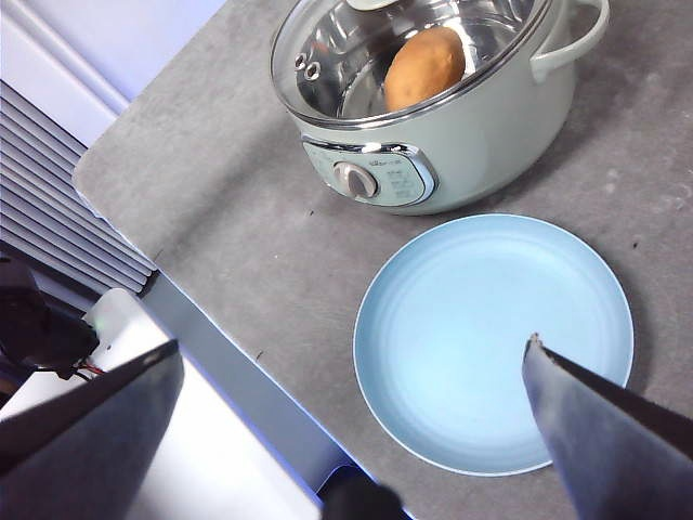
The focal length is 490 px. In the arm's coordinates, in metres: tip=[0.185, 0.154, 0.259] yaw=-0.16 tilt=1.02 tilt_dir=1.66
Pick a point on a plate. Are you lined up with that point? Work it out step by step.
Plate: pixel (493, 342)
Spot straight below the gripper: (487, 498)
Offset right in the image ≈ 0.022 m
Offset up in the image ≈ 0.104 m
Image right, in the arm's axes = (cos(yaw), sin(yaw)) = (cos(-0.16), sin(-0.16)) = (0.987, -0.159)
Image up, in the arm's axes = (-sin(yaw), cos(yaw)) = (0.159, 0.987)
Move = offset right × image right + offset up × image up = 0.022 × (0.987, -0.159) + 0.104 × (0.159, 0.987) = (0.038, 0.099) m
New position = tip + move = (0.185, 0.154) + (0.038, 0.099) = (0.223, 0.253) m
Length of the move = √(0.038² + 0.099²) = 0.106 m
Lined up (within 0.02 m)? 0.106 ≥ 0.02, so no
